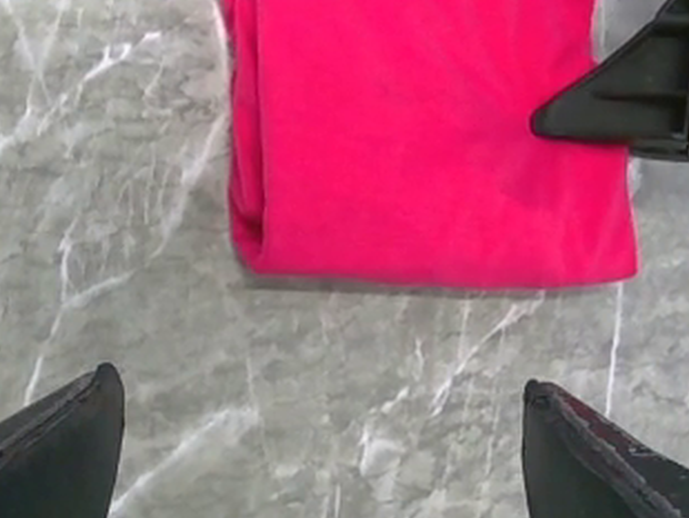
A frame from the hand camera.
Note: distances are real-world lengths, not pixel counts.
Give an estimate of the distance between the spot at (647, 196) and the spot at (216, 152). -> 282 millimeters.
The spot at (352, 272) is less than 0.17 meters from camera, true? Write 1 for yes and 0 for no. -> 0
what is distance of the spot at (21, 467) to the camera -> 105 millimeters.
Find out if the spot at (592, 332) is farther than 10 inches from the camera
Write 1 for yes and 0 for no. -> 1
